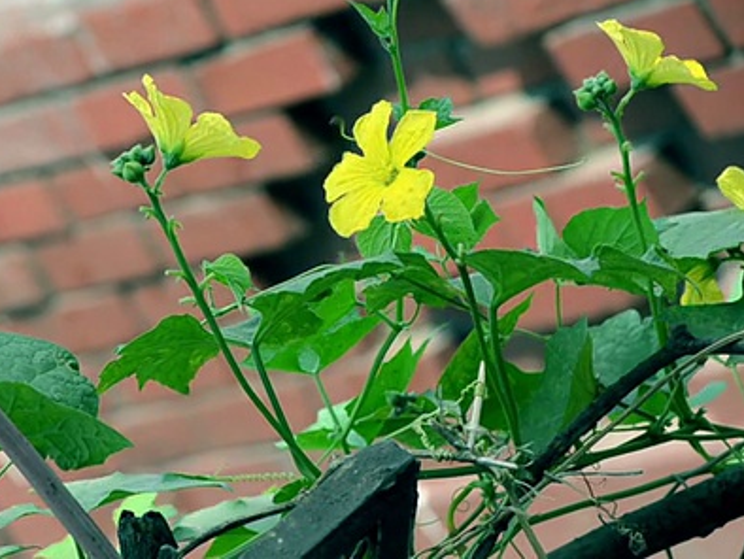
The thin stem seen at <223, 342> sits 1.36 meters from the camera.
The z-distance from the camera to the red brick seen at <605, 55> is 3.22 meters.
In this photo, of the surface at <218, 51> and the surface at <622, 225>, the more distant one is the surface at <218, 51>.
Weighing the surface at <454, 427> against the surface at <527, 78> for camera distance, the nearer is the surface at <454, 427>.
